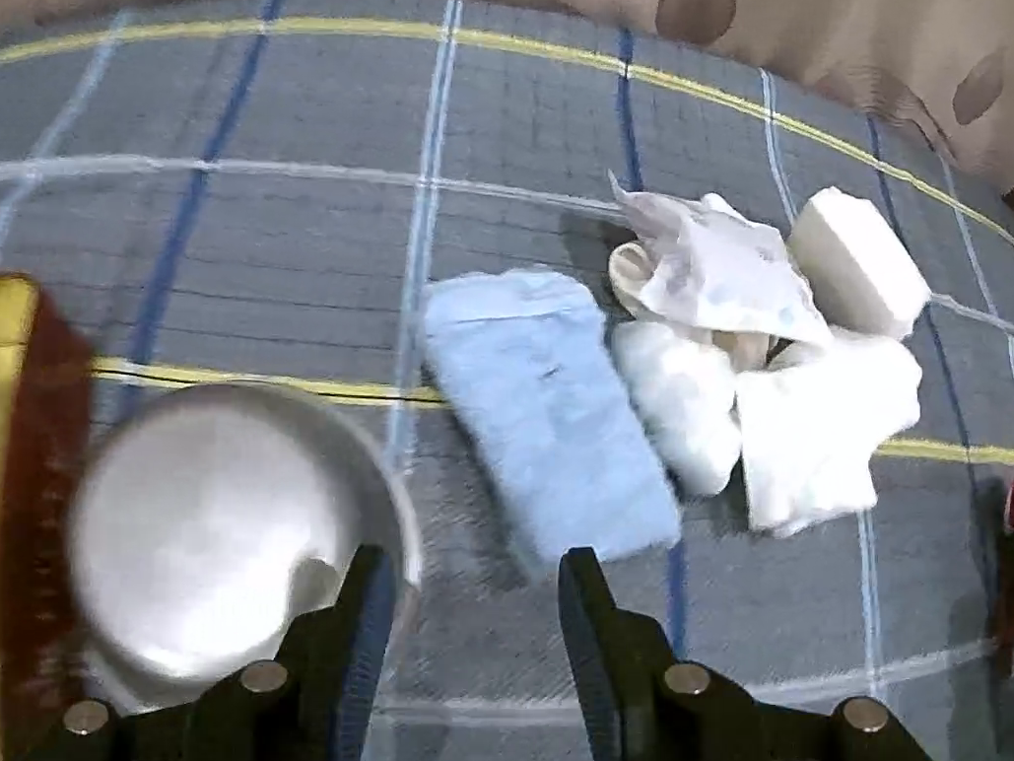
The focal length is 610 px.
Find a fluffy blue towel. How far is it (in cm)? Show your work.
Pixel: (513, 344)
Edge pixels: (490, 275), (602, 557)
Size in the image = √((602 − 490)² + (557 − 275)²) = 303 px
Physical size ≈ 9.9 cm
Depth = focal length × physical size ÷ size in the image = 610 × 9.9 ÷ 303 = 19.9 cm
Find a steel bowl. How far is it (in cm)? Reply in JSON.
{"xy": [218, 518], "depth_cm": 15.2}
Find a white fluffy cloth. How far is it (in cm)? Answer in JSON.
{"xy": [815, 415], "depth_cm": 20.0}
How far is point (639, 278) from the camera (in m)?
0.240
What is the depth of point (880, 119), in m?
0.357
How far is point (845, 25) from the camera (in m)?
0.290
